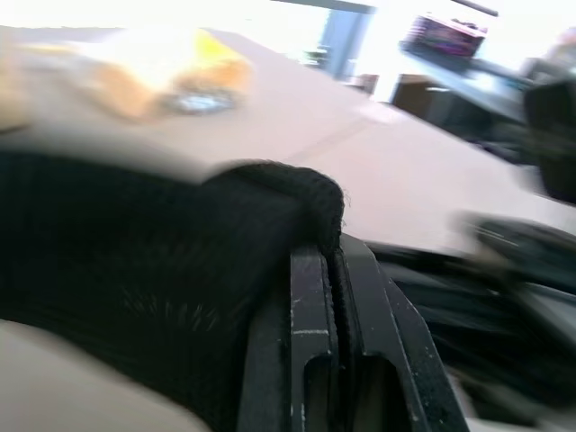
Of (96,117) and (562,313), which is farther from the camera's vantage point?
(96,117)

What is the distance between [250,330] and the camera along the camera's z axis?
61mm

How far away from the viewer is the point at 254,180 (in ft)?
0.27

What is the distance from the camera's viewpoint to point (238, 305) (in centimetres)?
7.0

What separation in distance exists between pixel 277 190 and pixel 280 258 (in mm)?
17

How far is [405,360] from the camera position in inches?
2.27

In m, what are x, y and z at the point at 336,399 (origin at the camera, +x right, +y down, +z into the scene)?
(0.008, 0.031, 0.060)

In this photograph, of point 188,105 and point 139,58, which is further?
point 188,105

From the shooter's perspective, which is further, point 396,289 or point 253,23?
point 253,23

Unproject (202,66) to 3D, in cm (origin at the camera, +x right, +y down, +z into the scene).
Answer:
(-9.0, -16.0, 37.2)

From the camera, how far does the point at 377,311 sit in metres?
0.06

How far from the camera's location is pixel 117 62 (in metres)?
0.30

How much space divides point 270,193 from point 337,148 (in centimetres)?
34.5

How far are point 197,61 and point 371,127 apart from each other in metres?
0.25

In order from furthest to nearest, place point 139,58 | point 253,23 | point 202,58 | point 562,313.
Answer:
point 253,23 → point 202,58 → point 139,58 → point 562,313

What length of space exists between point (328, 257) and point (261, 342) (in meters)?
0.03

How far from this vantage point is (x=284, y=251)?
0.241ft

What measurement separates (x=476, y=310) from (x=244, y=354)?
2.88 inches

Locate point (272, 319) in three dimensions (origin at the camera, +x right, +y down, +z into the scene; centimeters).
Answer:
(-0.3, 1.8, 6.3)

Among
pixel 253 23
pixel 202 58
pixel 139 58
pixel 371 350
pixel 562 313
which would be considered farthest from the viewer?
pixel 253 23

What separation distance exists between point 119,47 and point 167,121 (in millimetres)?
77

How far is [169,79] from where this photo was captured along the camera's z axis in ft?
1.08

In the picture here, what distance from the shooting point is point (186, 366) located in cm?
7.5
